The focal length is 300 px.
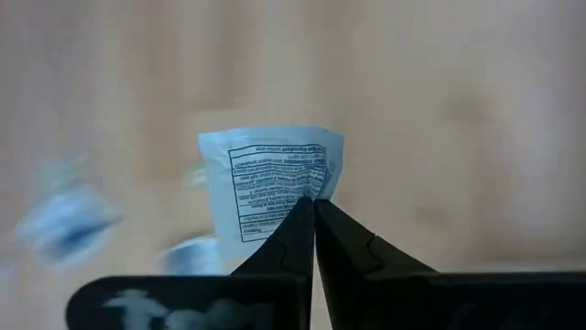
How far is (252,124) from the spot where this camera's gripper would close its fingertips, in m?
0.124

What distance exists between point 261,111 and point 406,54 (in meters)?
0.109

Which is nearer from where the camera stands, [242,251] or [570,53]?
[242,251]

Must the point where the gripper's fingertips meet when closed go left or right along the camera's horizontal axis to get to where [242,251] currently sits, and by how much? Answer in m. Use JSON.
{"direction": "left", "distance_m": 0.030}

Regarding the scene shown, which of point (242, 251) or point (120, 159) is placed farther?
point (120, 159)

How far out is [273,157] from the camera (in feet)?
0.339

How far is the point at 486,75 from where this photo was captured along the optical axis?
203mm

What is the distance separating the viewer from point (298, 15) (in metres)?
0.211

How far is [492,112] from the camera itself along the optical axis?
20.3cm

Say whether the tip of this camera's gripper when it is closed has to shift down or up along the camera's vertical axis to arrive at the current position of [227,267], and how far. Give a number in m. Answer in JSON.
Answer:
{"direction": "down", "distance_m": 0.056}

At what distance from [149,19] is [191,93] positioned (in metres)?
0.064

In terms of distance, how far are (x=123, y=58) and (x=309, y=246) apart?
0.224m

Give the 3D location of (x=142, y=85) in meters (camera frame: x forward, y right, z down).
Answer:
(0.222, -0.113, -0.060)

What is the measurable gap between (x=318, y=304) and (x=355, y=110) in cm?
14.6

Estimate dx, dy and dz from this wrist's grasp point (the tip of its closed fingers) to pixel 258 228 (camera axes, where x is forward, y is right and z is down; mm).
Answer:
(1, -23, 5)

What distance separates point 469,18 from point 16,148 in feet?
1.149

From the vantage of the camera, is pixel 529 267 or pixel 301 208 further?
pixel 529 267

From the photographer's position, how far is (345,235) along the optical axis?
2.97 inches

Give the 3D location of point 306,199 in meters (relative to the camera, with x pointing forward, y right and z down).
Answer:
(0.103, 0.005, 0.012)

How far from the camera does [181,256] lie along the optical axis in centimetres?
22.5

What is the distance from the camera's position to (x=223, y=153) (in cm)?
10.4

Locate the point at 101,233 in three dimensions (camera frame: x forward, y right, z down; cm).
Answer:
(22.7, -14.7, 5.2)

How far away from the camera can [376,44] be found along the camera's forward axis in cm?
20.8

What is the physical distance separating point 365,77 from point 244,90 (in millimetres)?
87

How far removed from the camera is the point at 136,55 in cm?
22.1
